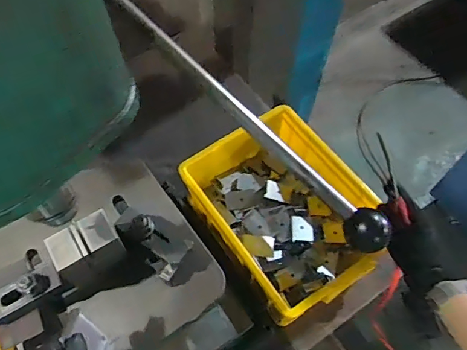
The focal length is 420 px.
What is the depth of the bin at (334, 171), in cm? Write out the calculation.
Edge pixels: (232, 131), (347, 288)
Real span ~ 36.6 cm
Span in the image = sqrt((347 - 232)**2 + (288 - 131)**2) = 195 px
Distance = focal length * real span / span in the image = 420 * 36.6 / 195 = 78.8 cm
